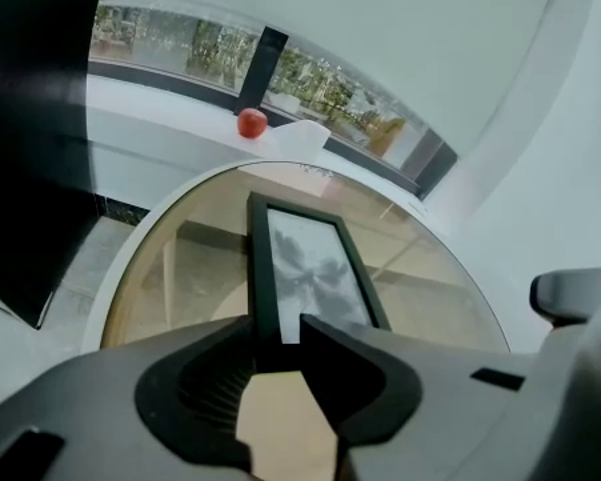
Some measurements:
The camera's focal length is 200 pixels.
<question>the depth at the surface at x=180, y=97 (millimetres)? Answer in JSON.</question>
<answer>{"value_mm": 473}</answer>
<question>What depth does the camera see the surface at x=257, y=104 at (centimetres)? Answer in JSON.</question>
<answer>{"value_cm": 53.7}</answer>
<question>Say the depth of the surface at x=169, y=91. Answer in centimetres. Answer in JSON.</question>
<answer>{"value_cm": 47.5}</answer>
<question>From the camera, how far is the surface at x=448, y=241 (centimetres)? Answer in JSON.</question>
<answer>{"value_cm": 80.8}</answer>
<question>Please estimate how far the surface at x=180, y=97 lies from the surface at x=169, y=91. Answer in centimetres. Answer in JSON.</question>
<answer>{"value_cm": 6.9}</answer>
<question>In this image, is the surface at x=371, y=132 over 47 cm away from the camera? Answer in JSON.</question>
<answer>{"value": true}</answer>
